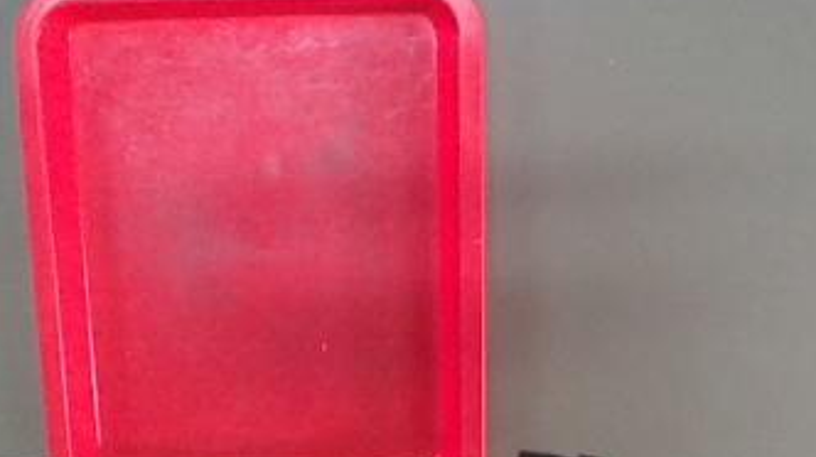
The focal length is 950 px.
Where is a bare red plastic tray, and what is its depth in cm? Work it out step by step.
Position in the image: (251, 148)
Edges: (32, 255), (482, 244)
Span in pixels = √((482 − 32)² + (255 − 244)²) = 450 px
Actual span ≈ 26.3 cm
Distance = focal length × actual span / span in pixels = 950 × 26.3 / 450 = 55.5 cm
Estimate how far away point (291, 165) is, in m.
0.57
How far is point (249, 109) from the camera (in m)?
0.57
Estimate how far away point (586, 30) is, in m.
0.56
